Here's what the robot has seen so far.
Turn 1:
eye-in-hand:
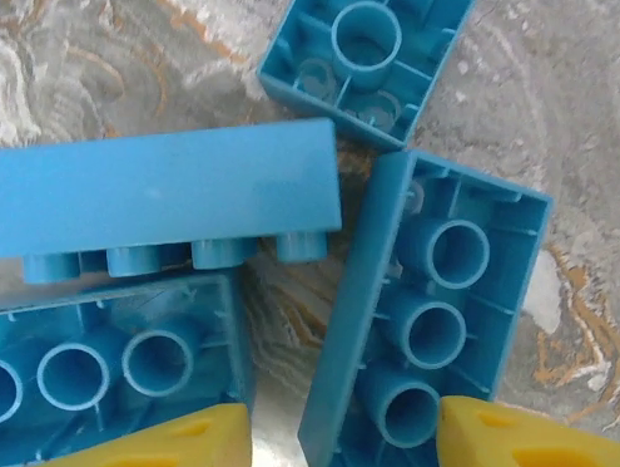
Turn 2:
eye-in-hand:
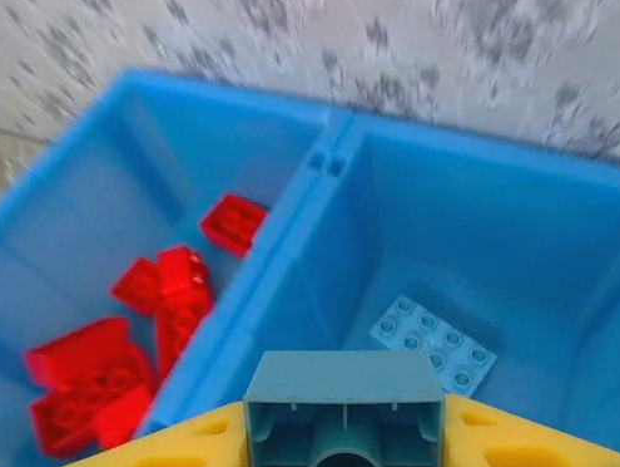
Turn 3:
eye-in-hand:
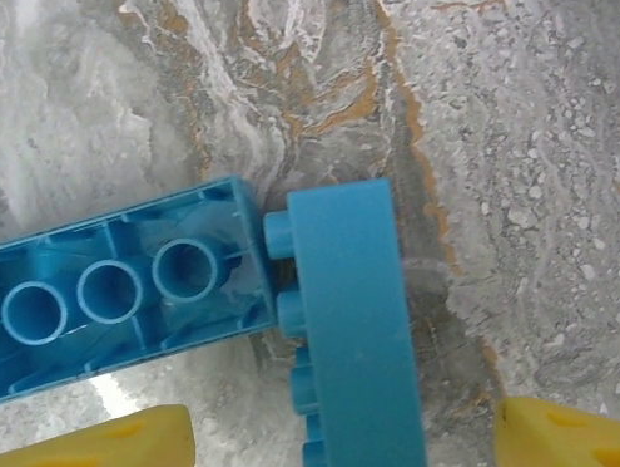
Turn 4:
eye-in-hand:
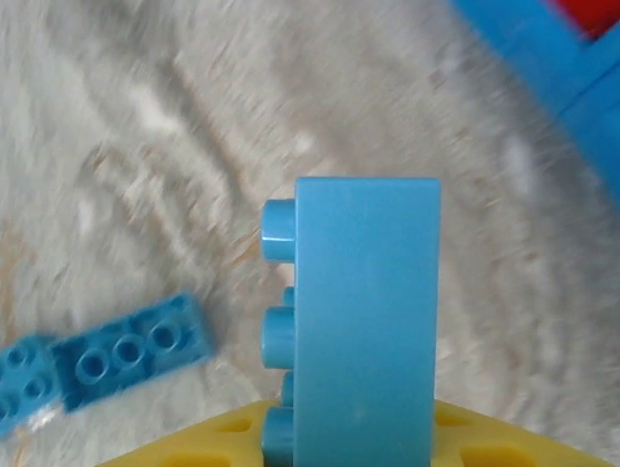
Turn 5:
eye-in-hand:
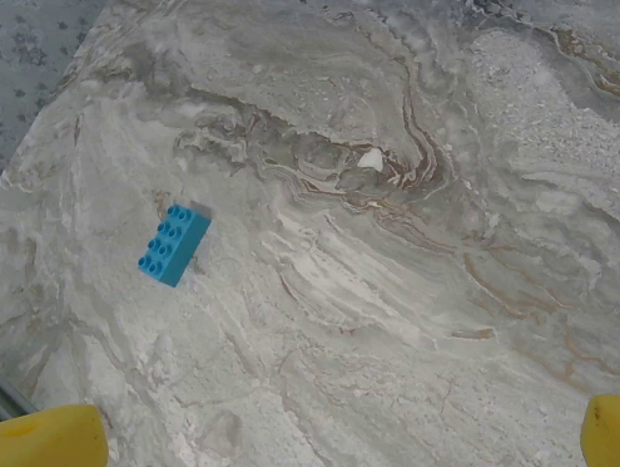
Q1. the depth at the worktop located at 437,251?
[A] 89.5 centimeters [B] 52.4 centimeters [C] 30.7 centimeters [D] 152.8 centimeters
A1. [C] 30.7 centimeters

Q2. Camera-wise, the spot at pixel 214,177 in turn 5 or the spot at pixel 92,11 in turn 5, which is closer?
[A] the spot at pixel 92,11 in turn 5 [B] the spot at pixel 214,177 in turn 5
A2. [B] the spot at pixel 214,177 in turn 5

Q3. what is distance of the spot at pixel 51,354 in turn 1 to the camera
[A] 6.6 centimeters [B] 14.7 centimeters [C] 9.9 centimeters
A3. [C] 9.9 centimeters

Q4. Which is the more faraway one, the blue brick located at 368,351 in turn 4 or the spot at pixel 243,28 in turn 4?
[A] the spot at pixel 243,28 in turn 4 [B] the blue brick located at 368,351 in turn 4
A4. [A] the spot at pixel 243,28 in turn 4

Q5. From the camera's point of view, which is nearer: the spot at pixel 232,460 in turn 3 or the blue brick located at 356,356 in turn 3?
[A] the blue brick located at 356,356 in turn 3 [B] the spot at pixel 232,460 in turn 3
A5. [A] the blue brick located at 356,356 in turn 3

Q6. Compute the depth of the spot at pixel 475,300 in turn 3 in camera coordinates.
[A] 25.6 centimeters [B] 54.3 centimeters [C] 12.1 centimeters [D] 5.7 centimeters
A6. [C] 12.1 centimeters

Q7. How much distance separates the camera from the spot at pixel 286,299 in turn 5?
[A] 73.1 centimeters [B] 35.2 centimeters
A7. [B] 35.2 centimeters

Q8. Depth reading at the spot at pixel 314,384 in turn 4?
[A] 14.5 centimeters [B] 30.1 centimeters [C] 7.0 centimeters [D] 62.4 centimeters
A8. [C] 7.0 centimeters

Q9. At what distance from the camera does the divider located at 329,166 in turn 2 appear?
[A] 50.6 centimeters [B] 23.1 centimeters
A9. [B] 23.1 centimeters

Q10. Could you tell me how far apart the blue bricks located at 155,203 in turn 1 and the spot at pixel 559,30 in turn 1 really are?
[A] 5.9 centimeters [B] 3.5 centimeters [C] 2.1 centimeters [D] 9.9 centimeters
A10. [D] 9.9 centimeters

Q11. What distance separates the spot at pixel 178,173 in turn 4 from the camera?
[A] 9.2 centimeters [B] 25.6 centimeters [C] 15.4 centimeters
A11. [B] 25.6 centimeters

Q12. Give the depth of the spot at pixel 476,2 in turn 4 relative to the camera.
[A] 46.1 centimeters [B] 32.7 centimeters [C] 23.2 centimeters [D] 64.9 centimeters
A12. [C] 23.2 centimeters

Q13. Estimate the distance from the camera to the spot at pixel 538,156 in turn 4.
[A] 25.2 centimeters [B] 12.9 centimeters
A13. [A] 25.2 centimeters

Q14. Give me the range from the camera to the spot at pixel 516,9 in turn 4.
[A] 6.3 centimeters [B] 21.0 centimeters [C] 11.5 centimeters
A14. [B] 21.0 centimeters

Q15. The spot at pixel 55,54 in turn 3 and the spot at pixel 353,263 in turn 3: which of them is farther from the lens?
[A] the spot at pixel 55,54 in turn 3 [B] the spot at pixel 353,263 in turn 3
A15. [A] the spot at pixel 55,54 in turn 3

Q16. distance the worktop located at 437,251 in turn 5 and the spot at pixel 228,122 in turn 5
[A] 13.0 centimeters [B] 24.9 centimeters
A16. [B] 24.9 centimeters

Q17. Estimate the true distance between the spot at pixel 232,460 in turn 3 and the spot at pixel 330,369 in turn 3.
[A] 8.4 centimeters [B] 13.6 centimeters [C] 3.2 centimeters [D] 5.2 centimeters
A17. [D] 5.2 centimeters

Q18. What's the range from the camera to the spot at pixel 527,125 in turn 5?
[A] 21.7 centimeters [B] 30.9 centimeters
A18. [B] 30.9 centimeters

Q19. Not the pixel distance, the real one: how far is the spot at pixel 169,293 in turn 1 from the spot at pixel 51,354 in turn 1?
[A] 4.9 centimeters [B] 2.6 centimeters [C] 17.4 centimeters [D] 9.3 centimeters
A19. [B] 2.6 centimeters

